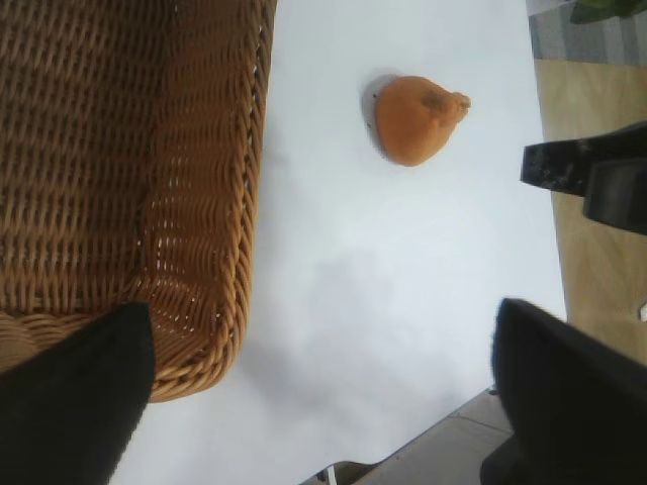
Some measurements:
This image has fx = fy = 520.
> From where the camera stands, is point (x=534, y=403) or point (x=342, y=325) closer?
point (x=534, y=403)
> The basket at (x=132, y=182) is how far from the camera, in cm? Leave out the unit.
30.6
